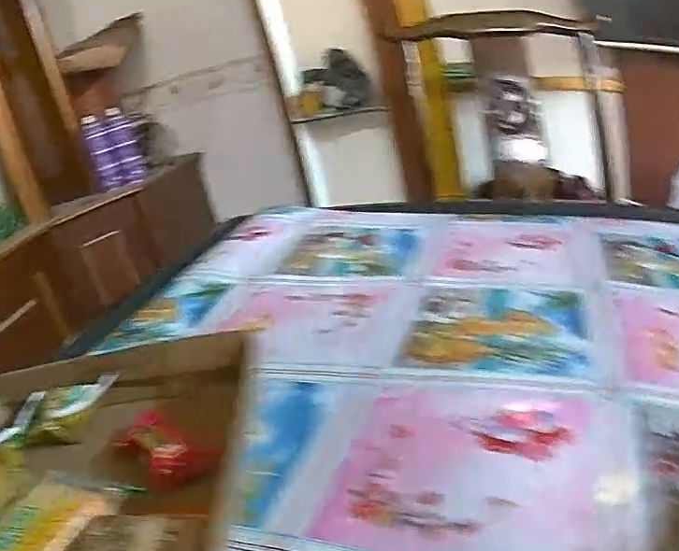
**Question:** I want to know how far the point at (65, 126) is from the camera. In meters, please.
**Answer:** ~1.439 m

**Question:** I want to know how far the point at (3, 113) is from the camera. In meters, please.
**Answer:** ~1.197 m

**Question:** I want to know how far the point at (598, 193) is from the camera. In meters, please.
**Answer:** ~1.467 m

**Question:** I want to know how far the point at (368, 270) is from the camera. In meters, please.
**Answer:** ~0.511 m

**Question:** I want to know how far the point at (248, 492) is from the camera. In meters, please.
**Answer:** ~0.262 m

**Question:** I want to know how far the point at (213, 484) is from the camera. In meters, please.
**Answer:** ~0.266 m

